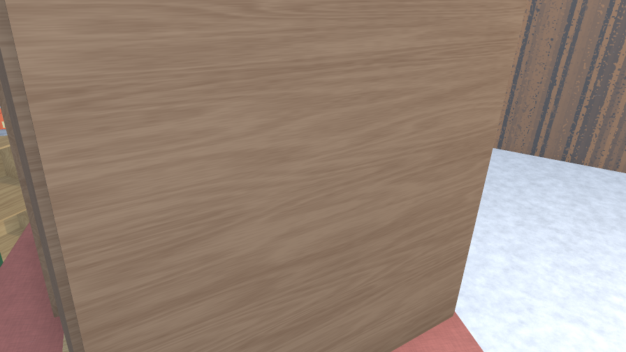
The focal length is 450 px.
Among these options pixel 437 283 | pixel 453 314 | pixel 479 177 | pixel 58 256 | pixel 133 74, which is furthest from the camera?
pixel 453 314

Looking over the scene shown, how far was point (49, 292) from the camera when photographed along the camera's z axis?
646 mm

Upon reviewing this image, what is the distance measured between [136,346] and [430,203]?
14.13 inches

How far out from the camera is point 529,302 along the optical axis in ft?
6.014

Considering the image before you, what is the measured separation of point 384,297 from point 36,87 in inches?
17.72

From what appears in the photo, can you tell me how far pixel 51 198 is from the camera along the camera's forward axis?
0.298 meters

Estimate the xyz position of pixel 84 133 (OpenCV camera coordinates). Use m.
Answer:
(-0.149, -0.027, 0.294)

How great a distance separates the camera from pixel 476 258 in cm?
209.1

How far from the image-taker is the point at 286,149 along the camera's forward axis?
15.55 inches

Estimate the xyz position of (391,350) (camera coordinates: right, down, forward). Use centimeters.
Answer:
(11.1, 24.6, 63.9)

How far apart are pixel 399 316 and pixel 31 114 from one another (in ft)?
1.654

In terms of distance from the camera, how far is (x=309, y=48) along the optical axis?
0.369 metres

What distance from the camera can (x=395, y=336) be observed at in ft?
2.071

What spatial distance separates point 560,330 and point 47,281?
5.689 ft

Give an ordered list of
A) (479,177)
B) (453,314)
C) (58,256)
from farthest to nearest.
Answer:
(453,314) > (479,177) > (58,256)

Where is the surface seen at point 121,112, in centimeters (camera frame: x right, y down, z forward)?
(-12.8, -4.3, 30.3)

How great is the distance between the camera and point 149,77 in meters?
0.304

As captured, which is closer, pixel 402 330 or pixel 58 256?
pixel 58 256

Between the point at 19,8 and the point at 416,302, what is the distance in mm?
557

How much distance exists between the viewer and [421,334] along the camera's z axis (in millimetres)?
674

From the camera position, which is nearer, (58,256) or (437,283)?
(58,256)

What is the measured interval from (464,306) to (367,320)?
136.8 cm
